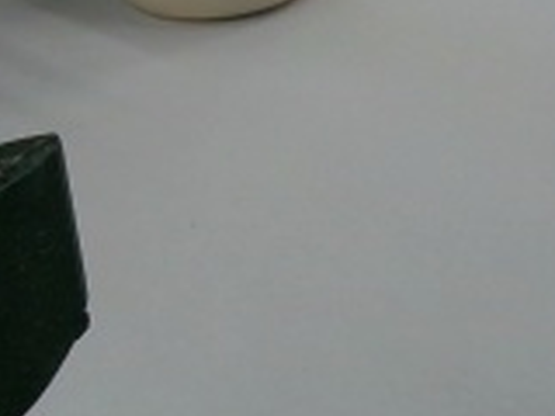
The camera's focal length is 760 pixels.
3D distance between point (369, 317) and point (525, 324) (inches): 1.6
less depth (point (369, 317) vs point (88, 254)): point (369, 317)
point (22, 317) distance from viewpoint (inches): 3.2
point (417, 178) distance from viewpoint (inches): 9.7
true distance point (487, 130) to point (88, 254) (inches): 5.6
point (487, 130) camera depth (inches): 10.5
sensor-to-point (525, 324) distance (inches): 7.5
